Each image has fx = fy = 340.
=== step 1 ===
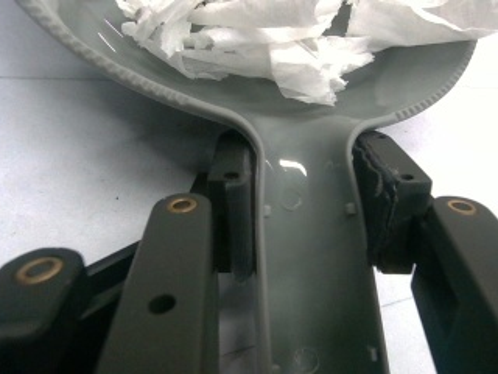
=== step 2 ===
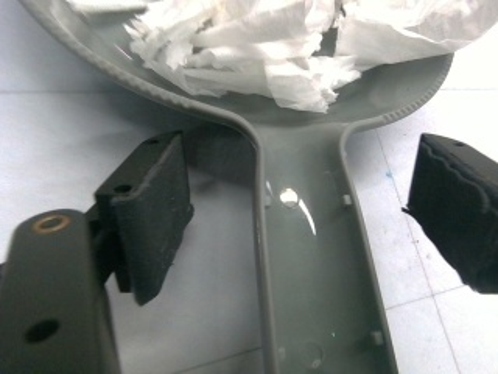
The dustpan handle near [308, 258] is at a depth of 3 inches.
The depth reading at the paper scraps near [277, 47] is 4 inches.
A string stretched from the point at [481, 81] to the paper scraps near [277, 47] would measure 5 inches.
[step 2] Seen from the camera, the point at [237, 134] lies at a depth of 5 inches.
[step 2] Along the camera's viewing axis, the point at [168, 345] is 4 inches out.
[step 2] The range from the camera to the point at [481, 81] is 7 inches.
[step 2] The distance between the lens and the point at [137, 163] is 3 inches.
